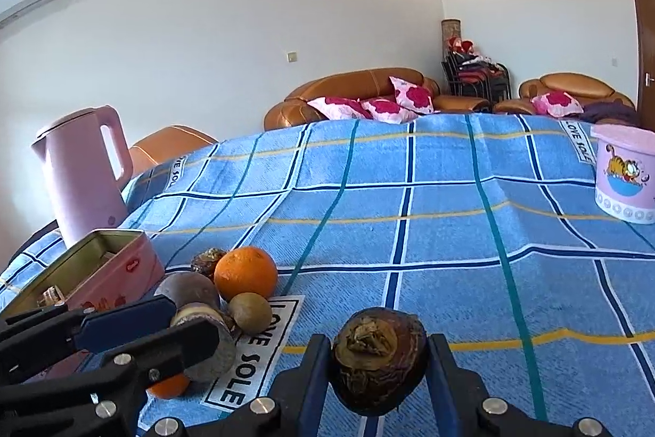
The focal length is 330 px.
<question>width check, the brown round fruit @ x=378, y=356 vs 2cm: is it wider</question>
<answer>yes</answer>
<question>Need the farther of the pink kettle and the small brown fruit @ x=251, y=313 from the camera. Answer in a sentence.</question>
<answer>The more distant is the pink kettle.</answer>
